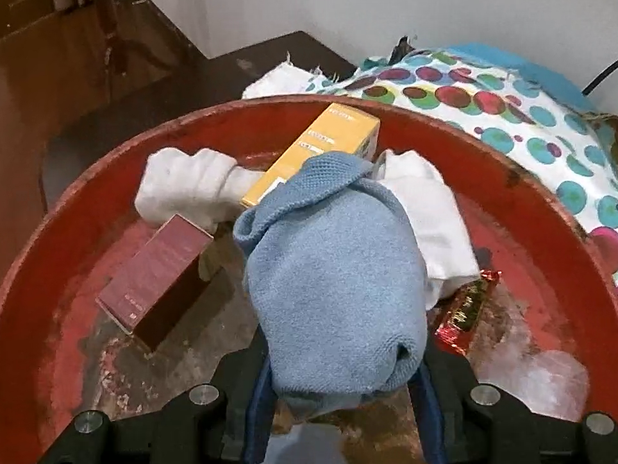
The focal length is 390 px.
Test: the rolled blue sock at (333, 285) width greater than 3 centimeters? Yes.
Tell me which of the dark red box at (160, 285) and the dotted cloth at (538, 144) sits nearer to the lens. The dark red box.
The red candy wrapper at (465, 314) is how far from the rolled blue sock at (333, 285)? 11.0 centimeters.
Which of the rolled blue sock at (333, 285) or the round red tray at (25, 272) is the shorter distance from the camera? The rolled blue sock.
